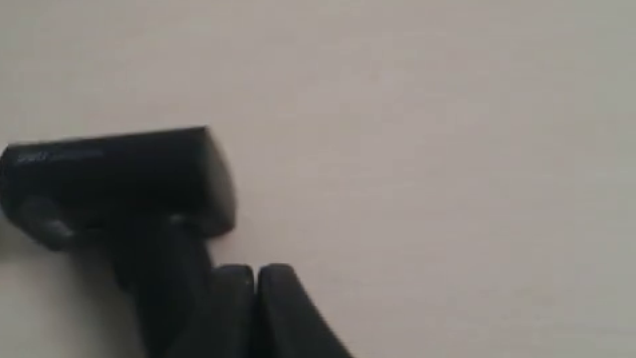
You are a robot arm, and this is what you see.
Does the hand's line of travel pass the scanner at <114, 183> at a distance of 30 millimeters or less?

no

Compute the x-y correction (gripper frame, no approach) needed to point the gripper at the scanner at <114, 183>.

59 millimeters to the left and 47 millimeters down

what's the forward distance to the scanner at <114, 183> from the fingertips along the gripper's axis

157 millimeters

